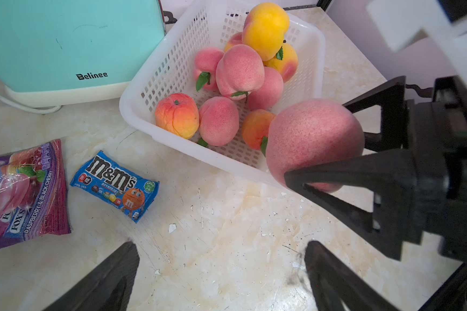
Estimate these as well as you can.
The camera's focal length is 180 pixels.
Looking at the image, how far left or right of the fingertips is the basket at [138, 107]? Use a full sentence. The arm's lateral step to align the jaws with the basket at [138, 107] is 11.0 cm to the left.
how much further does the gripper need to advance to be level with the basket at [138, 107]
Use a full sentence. Counting only the direction the gripper points, the basket at [138, 107] is ahead of the jaw tips by 18.3 cm.
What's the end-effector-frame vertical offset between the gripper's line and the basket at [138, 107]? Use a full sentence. In the gripper frame, the vertical correction needed to align with the basket at [138, 107] is 2.7 cm up.
